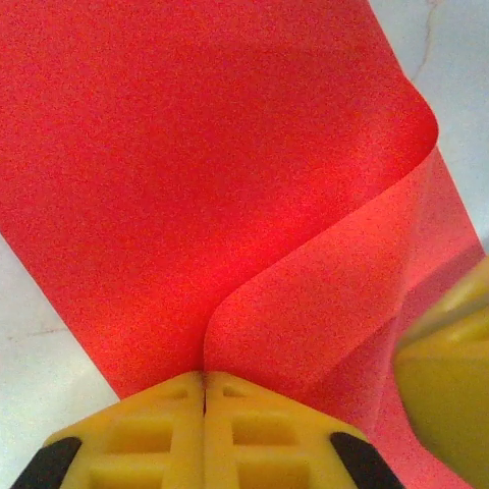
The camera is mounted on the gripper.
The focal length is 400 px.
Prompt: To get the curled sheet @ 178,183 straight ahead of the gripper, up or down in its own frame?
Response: Up.

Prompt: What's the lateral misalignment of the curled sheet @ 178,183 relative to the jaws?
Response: Left 6 mm.

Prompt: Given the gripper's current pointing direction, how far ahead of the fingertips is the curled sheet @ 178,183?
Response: 18 mm.

